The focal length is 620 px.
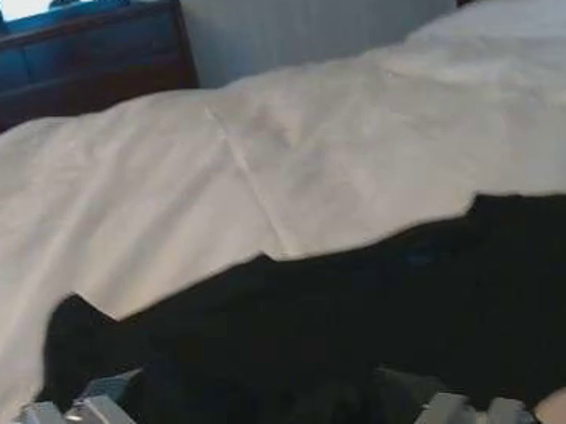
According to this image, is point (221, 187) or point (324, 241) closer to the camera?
point (324, 241)

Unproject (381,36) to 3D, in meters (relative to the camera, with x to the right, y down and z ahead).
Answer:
(0.551, -0.993, 3.593)

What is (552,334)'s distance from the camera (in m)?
0.308

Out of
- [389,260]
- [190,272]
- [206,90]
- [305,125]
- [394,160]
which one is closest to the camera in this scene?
[389,260]

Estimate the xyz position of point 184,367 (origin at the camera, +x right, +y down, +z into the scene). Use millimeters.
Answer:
(-52, 82, 316)

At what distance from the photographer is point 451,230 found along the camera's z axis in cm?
41.9

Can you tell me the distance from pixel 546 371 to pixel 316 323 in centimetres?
11.8

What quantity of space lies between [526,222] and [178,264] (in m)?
0.251

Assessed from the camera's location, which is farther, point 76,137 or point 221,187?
point 76,137

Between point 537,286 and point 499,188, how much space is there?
174 millimetres

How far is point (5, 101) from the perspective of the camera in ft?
9.191

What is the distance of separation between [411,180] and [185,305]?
0.263 metres

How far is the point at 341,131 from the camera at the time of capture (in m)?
0.785

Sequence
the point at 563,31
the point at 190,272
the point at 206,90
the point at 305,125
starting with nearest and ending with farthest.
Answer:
the point at 190,272, the point at 305,125, the point at 563,31, the point at 206,90

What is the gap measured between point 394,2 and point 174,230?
3.326m

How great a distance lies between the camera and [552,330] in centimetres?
31.0

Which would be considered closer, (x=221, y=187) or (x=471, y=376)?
(x=471, y=376)

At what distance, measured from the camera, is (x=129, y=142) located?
0.945 m

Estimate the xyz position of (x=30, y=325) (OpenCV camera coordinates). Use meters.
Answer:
(-0.179, 0.080, 0.418)

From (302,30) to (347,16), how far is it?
26.6 centimetres

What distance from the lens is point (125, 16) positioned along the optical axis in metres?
2.824

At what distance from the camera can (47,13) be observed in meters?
3.172

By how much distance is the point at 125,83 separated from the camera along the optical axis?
2903mm
